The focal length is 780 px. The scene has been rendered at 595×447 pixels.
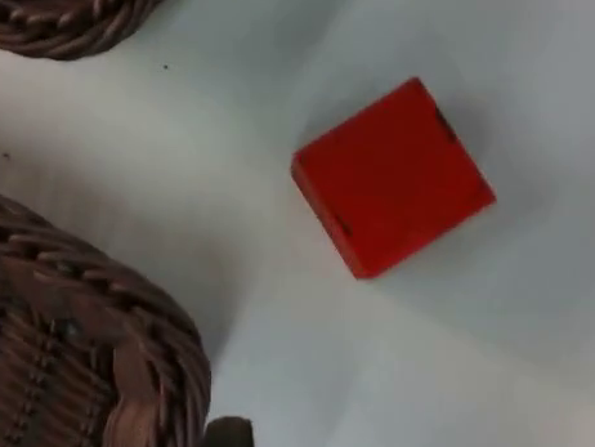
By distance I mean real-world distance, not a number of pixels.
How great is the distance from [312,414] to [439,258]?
7.8cm

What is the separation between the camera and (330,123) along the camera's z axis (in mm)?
311

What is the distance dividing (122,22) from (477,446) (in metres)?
0.20

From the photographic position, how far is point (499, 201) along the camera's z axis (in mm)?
310

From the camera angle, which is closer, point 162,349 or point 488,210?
point 162,349

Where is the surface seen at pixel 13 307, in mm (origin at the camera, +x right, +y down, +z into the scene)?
(-105, 31, 289)

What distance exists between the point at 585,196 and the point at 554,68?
52 mm

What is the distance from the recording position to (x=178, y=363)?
9.28 inches

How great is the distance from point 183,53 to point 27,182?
0.08m

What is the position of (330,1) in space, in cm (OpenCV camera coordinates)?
(1.3, -8.7, 31.5)

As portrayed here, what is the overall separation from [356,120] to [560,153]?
9.7 centimetres

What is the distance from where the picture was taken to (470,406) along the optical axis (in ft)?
0.99

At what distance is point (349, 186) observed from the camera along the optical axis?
0.26 meters

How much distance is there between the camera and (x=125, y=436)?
254 mm

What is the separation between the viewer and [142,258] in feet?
1.00

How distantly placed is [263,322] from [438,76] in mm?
119

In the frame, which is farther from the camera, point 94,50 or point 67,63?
point 67,63

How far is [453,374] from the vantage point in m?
0.30

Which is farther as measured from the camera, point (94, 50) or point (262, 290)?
point (262, 290)

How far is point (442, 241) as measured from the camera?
0.31m

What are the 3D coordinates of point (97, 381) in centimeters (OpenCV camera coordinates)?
(-7.4, 5.8, 28.7)
